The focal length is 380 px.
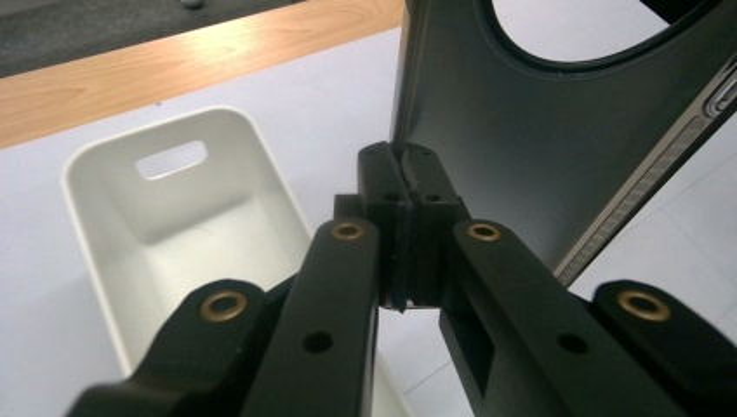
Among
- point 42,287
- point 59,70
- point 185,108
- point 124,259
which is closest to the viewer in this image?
point 124,259

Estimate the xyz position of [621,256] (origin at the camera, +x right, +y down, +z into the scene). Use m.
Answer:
(0.215, 0.040, 0.318)

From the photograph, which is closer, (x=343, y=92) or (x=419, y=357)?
(x=419, y=357)

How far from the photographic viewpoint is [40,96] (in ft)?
1.10

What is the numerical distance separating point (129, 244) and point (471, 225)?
0.23 m

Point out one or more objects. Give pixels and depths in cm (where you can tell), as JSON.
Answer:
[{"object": "open white bin", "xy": [186, 226], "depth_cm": 27.3}, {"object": "phone case", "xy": [537, 131]}]

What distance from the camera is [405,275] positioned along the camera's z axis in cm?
9.3

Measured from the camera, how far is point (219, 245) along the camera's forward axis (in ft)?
0.89

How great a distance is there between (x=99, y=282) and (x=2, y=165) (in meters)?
0.20

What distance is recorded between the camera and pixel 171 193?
244 mm

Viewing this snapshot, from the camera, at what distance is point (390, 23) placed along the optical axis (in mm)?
443

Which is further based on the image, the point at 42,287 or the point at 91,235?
the point at 42,287

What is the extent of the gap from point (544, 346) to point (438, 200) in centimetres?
4.4

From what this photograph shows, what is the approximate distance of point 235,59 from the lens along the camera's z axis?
38.5 cm

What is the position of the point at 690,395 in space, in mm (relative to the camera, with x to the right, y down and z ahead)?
(41, 24, 48)

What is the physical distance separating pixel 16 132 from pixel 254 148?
0.809 feet

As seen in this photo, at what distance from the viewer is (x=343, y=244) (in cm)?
7.6

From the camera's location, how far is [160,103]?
324mm
